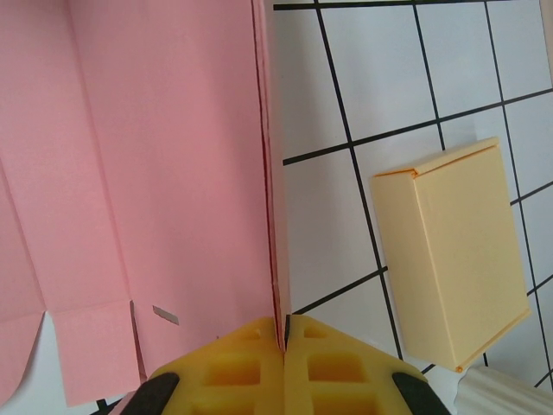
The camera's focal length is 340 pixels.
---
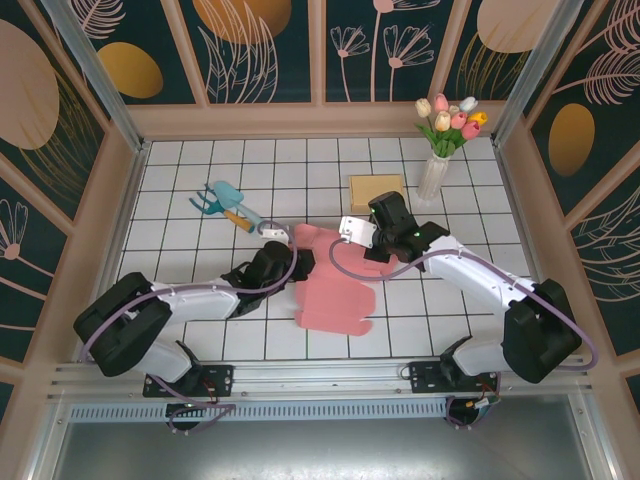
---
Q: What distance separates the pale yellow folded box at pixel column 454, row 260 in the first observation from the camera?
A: Around 24.0cm.
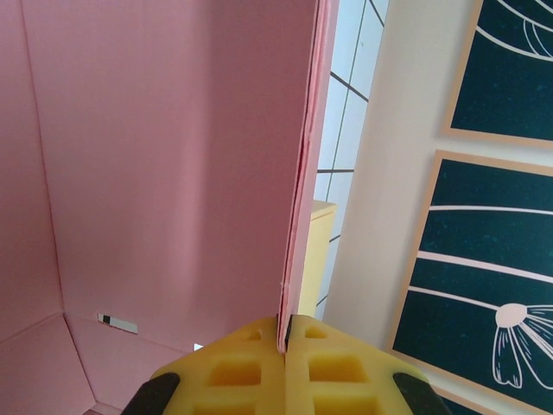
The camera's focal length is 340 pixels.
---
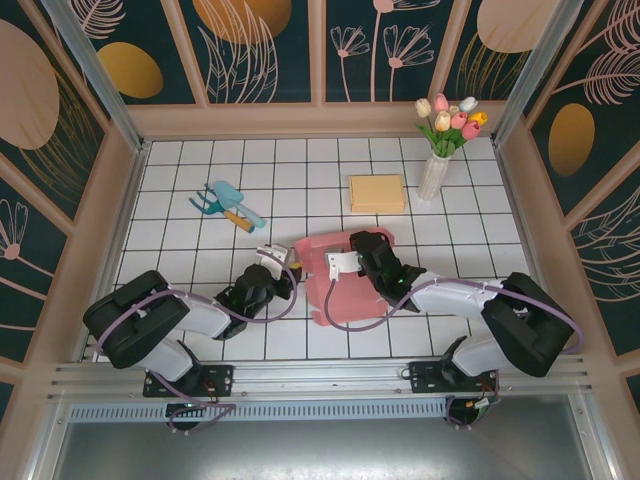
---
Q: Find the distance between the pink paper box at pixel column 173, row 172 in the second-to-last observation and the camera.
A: Around 10.4cm.
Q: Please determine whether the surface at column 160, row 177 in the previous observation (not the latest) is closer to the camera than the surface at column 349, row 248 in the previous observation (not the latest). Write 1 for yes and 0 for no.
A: 1
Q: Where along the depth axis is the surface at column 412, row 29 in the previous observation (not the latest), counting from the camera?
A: Around 48.0cm.
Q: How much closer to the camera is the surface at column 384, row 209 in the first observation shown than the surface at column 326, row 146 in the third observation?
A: 12.4cm.
